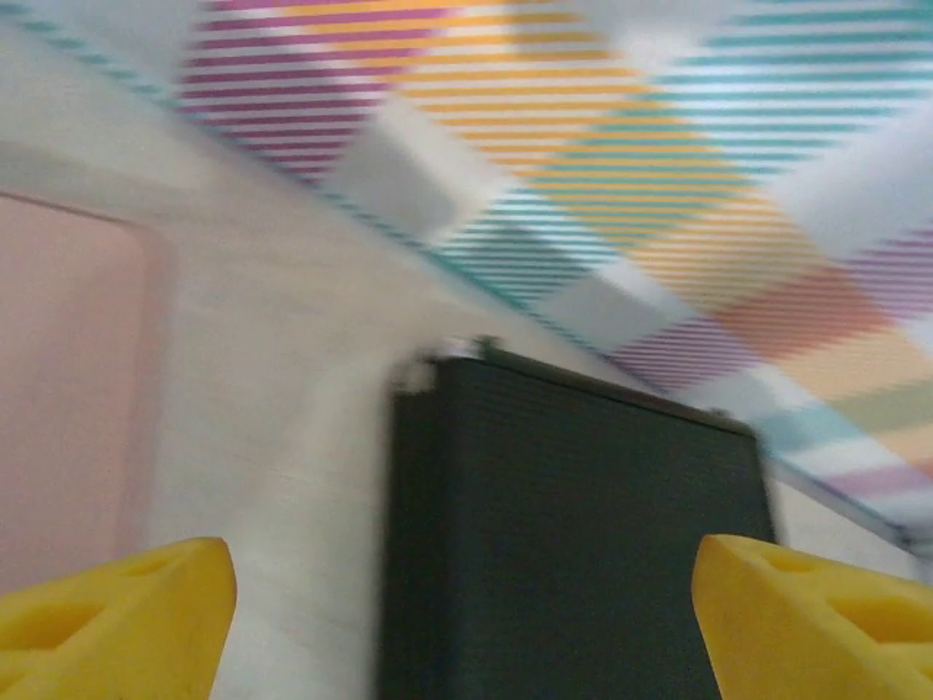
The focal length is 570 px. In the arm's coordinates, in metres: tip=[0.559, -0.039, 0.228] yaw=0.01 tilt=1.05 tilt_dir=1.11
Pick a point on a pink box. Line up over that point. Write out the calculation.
Pink box: at (66, 394)
Spot straight below the gripper: (168, 597)
Gap right in the image ≈ -0.054 m
Gap up in the image ≈ 0.076 m
Image right, in the arm's axes = (cos(yaw), sin(yaw)) = (cos(0.01), sin(0.01)) = (1.000, 0.010)
Image up, in the arm's axes = (-sin(yaw), cos(yaw)) = (-0.010, 1.000)
Move = gap right × image right + gap up × image up = -0.054 × (1.000, 0.010) + 0.076 × (-0.010, 1.000) = (-0.055, 0.075) m
New position = tip + move = (0.559, -0.039) + (-0.055, 0.075) = (0.504, 0.036) m
Distance to move = √((-0.055)² + 0.075²) = 0.093 m
Lined up already (within 0.02 m)? 0.093 ≥ 0.02, so no
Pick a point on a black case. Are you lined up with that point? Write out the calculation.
Black case: at (583, 540)
Spot straight below the gripper: (168, 597)
Gap right in the image ≈ 0.172 m
Gap up in the image ≈ 0.026 m
Image right, in the arm's axes = (cos(yaw), sin(yaw)) = (cos(0.01), sin(0.01)) = (1.000, 0.010)
Image up, in the arm's axes = (-sin(yaw), cos(yaw)) = (-0.010, 1.000)
Move = gap right × image right + gap up × image up = 0.172 × (1.000, 0.010) + 0.026 × (-0.010, 1.000) = (0.172, 0.028) m
New position = tip + move = (0.559, -0.039) + (0.172, 0.028) = (0.731, -0.011) m
Distance to move = √(0.172² + 0.028²) = 0.174 m
Lined up (within 0.02 m)? 0.174 ≥ 0.02, so no
